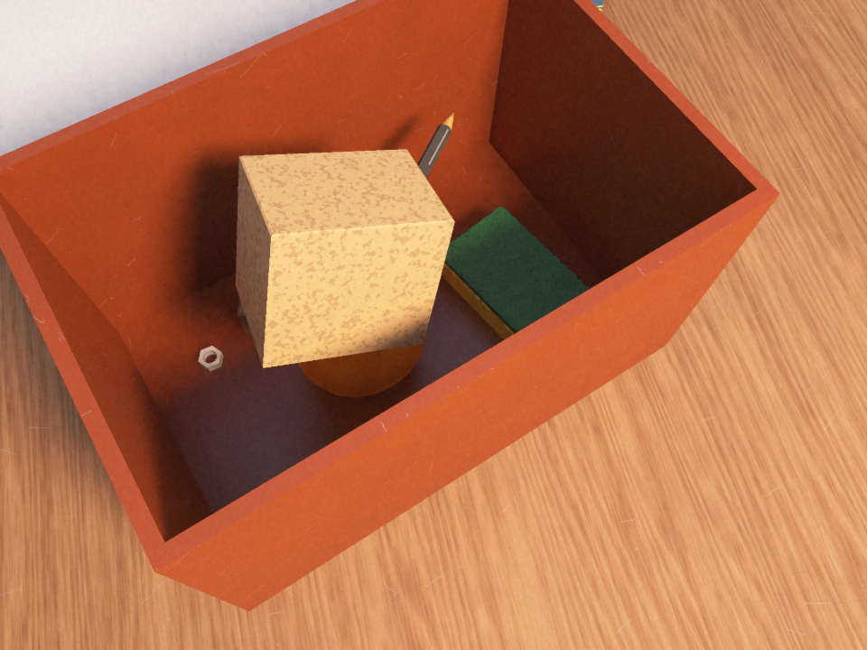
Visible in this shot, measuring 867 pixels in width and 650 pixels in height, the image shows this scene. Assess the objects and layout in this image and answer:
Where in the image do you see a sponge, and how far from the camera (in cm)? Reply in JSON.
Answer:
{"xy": [508, 273], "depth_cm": 48.1}

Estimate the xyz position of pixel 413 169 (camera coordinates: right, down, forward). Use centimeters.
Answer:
(-0.9, -7.3, 35.8)

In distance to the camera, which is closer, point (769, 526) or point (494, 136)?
point (769, 526)

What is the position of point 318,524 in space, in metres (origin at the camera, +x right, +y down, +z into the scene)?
(-0.053, 0.091, 0.350)

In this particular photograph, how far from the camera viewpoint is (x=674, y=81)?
0.59m

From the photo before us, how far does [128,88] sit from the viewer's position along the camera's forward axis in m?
0.56

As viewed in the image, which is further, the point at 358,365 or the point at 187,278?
the point at 187,278

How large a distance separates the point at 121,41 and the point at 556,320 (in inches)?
17.66

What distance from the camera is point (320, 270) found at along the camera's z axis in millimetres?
324

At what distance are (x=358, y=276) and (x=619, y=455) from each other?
218 mm

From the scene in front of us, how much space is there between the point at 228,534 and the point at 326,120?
0.25 meters

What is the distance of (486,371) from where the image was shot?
0.30 metres

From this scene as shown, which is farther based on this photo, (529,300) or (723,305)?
(723,305)

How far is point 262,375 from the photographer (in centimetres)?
47.7

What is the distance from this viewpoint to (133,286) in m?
0.46

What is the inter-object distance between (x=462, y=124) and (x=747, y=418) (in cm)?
26.5

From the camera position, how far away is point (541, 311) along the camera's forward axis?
470 mm

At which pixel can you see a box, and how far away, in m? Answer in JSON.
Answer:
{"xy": [337, 253], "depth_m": 0.321}

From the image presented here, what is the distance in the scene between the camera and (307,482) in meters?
0.29
